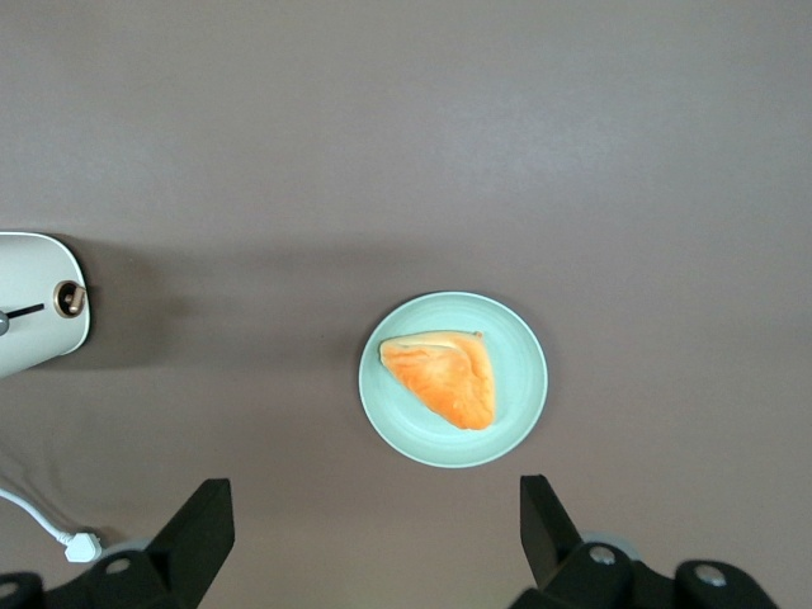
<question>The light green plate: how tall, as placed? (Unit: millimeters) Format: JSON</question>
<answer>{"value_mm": 17}</answer>
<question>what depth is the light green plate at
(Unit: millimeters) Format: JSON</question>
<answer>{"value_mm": 548}</answer>
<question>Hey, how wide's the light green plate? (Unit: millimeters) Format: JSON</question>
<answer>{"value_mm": 202}</answer>
